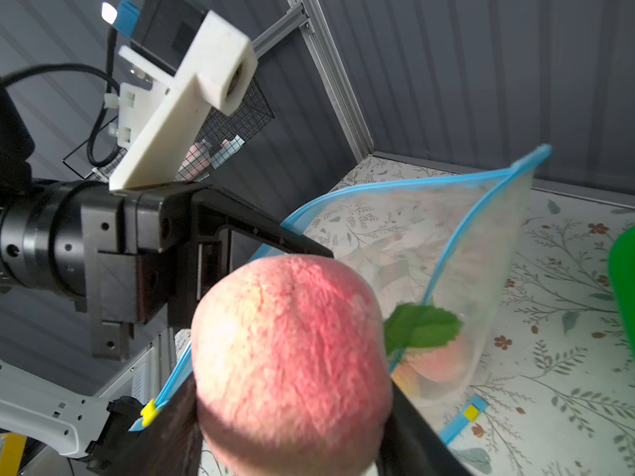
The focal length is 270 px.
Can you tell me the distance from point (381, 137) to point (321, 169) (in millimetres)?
182

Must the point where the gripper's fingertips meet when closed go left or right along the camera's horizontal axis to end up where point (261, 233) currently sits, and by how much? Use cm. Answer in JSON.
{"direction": "left", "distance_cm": 2.0}

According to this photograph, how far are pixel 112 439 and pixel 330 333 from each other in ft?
1.649

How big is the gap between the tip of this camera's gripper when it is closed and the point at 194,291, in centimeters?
6.4

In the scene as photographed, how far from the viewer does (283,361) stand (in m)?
0.065

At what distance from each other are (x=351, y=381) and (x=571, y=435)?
0.341 metres

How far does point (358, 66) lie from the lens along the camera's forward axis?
631mm

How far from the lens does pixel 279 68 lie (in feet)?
2.063

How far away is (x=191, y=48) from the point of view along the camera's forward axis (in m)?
0.105

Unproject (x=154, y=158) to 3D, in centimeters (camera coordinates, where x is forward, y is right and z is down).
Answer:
(11.7, -7.7, -3.5)

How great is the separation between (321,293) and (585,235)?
46.4cm

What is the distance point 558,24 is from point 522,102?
99mm

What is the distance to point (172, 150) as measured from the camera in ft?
0.412

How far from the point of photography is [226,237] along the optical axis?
132 millimetres

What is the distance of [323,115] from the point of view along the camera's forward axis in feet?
2.403

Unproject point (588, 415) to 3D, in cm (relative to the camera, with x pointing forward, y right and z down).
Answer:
(28.2, 25.4, 15.6)

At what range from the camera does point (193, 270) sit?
0.123 metres

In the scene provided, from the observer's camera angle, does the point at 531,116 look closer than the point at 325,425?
No

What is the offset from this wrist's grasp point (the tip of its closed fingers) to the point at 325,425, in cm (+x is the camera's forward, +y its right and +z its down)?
(-3.2, 1.1, -0.9)

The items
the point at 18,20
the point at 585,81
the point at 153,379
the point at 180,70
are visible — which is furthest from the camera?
the point at 153,379

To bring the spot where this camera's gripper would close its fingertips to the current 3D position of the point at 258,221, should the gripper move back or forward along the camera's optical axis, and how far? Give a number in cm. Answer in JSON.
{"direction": "forward", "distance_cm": 3.5}

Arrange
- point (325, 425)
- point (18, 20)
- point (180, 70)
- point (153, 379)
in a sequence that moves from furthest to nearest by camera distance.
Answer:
point (153, 379), point (18, 20), point (180, 70), point (325, 425)

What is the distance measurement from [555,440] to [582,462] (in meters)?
0.019

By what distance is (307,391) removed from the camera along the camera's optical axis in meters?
0.064

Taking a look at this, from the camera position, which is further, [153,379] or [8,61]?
[153,379]

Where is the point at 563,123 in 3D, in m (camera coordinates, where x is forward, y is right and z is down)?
(0.407, 0.341, -0.149)

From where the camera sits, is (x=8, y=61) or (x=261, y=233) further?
(x=8, y=61)
